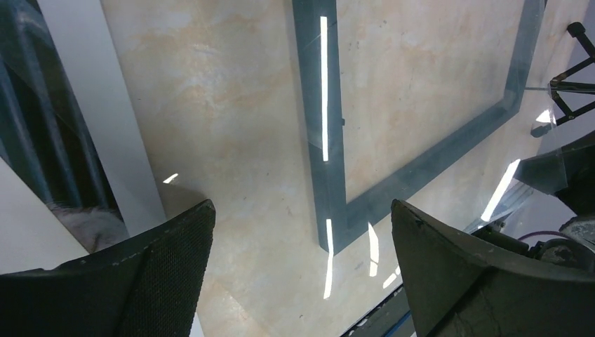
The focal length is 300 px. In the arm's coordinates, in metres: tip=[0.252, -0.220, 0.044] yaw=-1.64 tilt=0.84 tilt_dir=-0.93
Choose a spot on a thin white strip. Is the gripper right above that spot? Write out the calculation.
Thin white strip: pixel (323, 17)
Spot straight below the gripper: (265, 187)
Error right in the image ≈ 0.037 m
Error up in the image ≈ 0.089 m
Image right, in the arm's axes = (cos(yaw), sin(yaw)) = (cos(-1.64), sin(-1.64)) = (-0.069, -0.998)
Image up, in the arm's axes = (-sin(yaw), cos(yaw)) = (0.998, -0.069)
Move = error right · image right + error up · image up = 0.037 · (-0.069, -0.998) + 0.089 · (0.998, -0.069) = (0.086, -0.043) m
Target = tip + move = (0.252, -0.220) + (0.086, -0.043) = (0.338, -0.263) m
Distance to move = √(0.086² + (-0.043)²) = 0.096 m
Lined up (within 0.02 m)? 0.096 ≥ 0.02, so no
